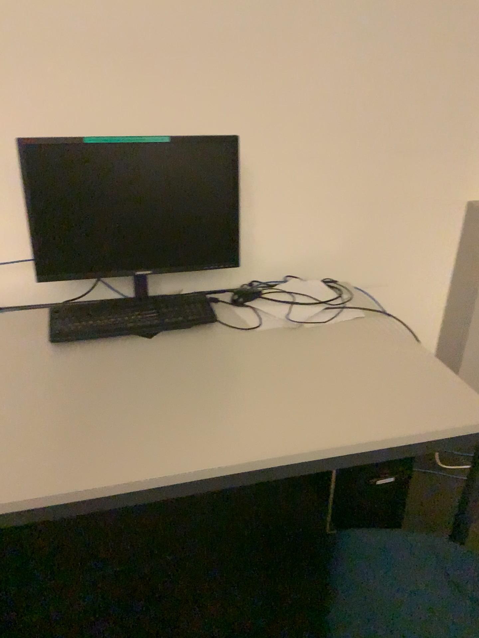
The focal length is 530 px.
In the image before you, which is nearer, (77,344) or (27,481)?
(27,481)

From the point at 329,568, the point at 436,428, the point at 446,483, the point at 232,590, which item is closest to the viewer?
the point at 329,568

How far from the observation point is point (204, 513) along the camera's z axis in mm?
1812

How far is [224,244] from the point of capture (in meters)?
1.50

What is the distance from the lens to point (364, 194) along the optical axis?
6.07 ft

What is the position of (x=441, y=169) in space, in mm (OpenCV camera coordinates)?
(723, -508, 1887)

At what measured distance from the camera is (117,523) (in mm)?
1774

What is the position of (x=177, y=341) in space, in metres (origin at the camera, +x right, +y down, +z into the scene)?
(-0.17, 0.08, 1.44)

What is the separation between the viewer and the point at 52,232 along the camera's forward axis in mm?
1364

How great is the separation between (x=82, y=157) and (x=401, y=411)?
3.18 ft

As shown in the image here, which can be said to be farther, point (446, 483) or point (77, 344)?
point (446, 483)

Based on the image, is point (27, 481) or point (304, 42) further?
point (304, 42)

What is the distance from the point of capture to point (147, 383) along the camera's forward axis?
4.08ft

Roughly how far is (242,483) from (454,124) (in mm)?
1456

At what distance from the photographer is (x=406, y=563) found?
3.43ft

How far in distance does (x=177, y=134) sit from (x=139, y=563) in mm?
1315

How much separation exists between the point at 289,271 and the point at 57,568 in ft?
3.99

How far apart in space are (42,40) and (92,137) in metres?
0.28

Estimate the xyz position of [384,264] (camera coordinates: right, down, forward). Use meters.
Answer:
(0.55, -0.18, 2.00)

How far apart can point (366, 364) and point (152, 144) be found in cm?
79

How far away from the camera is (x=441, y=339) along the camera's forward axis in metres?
2.16

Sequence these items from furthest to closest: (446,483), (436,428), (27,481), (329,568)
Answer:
(446,483)
(436,428)
(329,568)
(27,481)

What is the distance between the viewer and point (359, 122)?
1.73m
